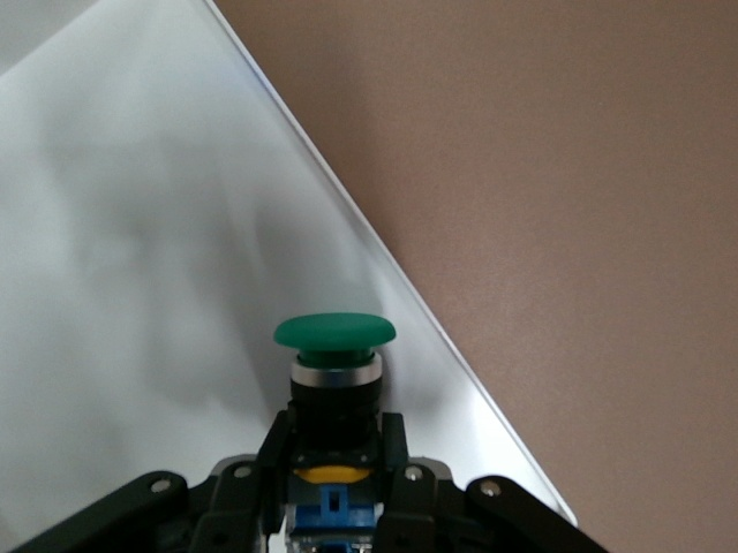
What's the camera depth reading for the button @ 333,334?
about 5.2 in
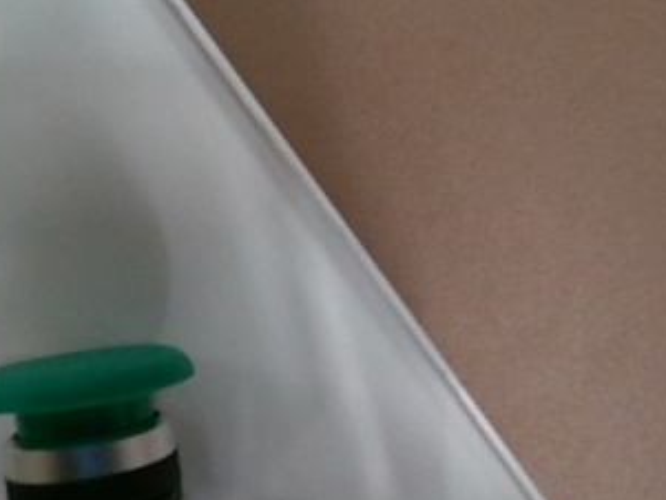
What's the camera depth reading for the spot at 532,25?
about 9.4 in
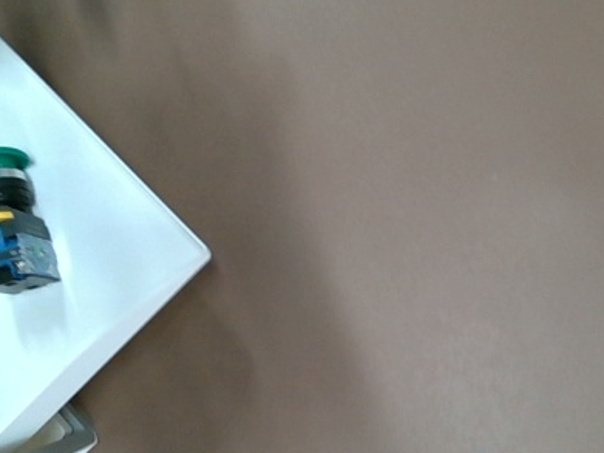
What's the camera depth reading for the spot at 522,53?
about 16.9 in
